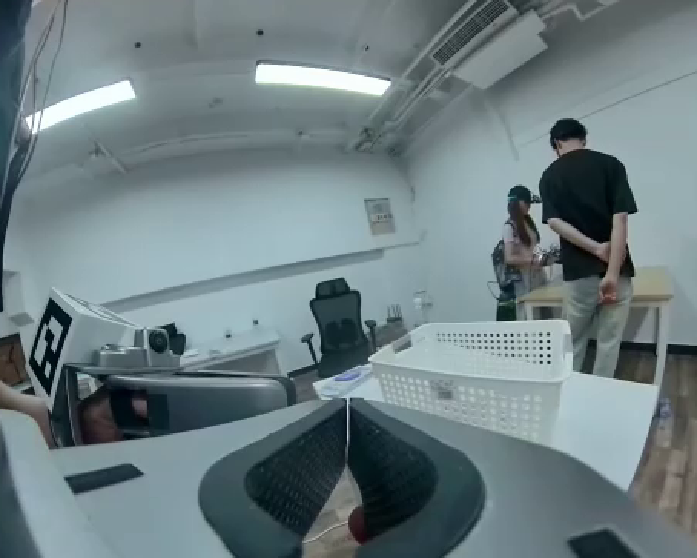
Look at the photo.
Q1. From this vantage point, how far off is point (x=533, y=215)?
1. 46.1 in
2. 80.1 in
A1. 2.

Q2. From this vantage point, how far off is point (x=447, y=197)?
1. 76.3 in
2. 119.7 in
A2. 2.

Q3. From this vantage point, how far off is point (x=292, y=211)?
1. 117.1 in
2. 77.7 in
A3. 1.

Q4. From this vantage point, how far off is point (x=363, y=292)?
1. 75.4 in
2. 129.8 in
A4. 2.

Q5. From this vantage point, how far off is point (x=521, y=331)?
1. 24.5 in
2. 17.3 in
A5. 2.

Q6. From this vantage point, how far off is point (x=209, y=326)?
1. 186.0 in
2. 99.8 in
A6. 2.

